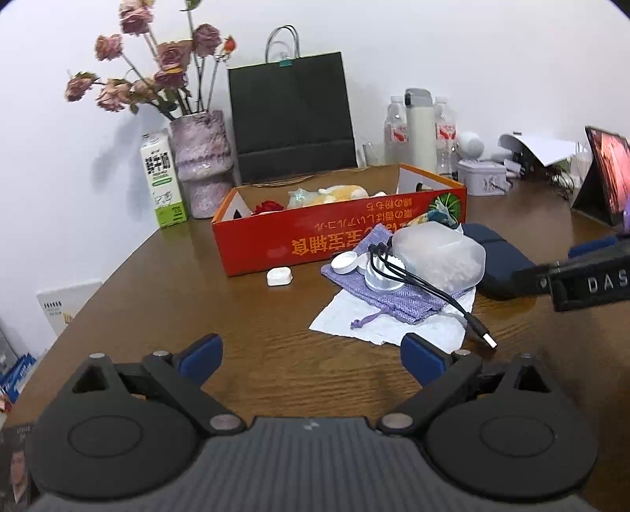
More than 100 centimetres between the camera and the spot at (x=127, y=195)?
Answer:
no
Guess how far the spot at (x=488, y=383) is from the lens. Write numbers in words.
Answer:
eight centimetres
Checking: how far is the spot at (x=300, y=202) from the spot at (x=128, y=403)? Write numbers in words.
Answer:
forty-one centimetres
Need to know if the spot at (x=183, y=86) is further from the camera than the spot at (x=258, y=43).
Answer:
no
